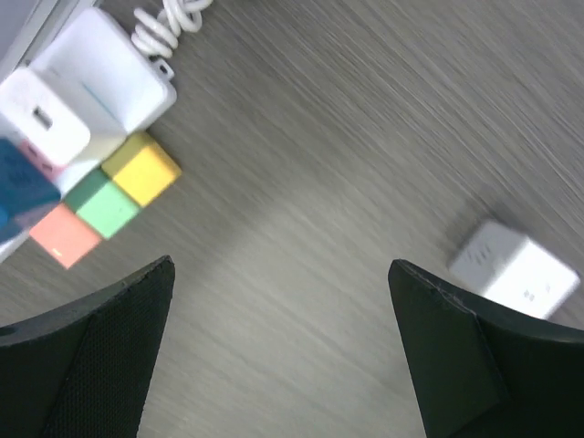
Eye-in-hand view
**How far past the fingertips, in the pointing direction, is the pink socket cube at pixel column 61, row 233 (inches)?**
Roughly 3.8 in ahead of the tips.

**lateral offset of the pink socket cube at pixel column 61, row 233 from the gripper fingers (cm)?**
18.2 cm to the left, roughly.

